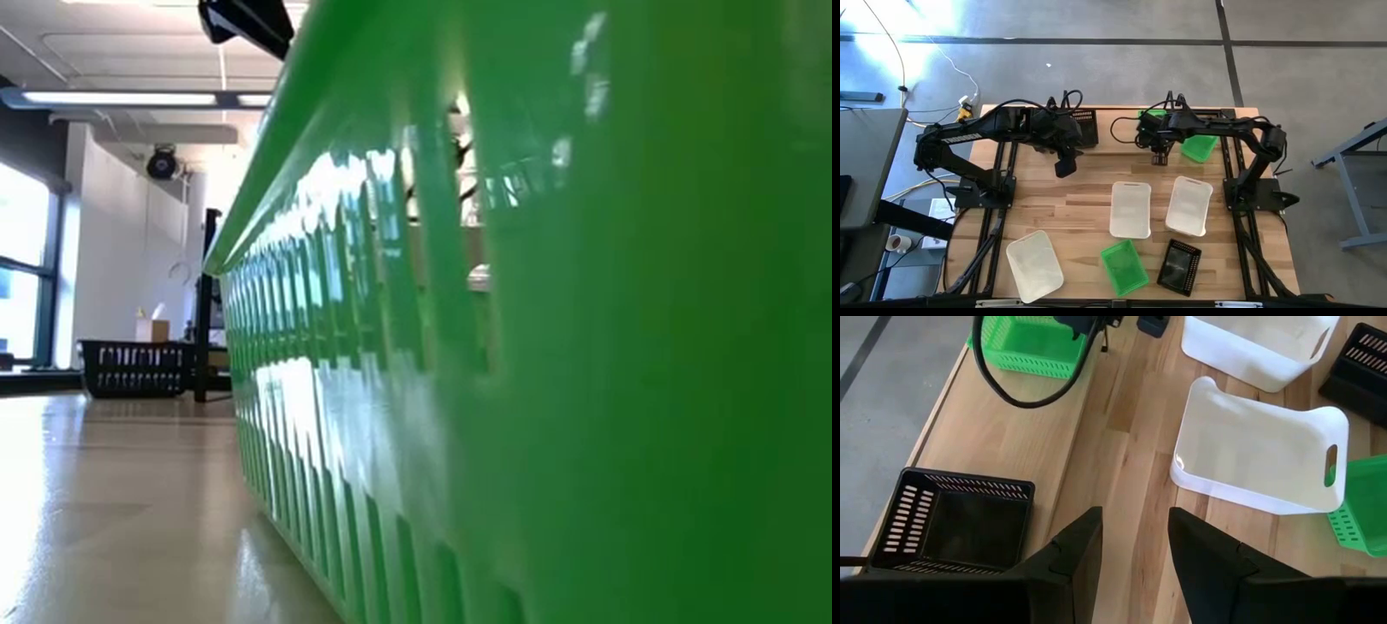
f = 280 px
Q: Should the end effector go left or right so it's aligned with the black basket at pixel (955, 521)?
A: To bring the tool in line with the black basket at pixel (955, 521), nudge it left.
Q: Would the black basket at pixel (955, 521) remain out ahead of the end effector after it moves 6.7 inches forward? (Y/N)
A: Y
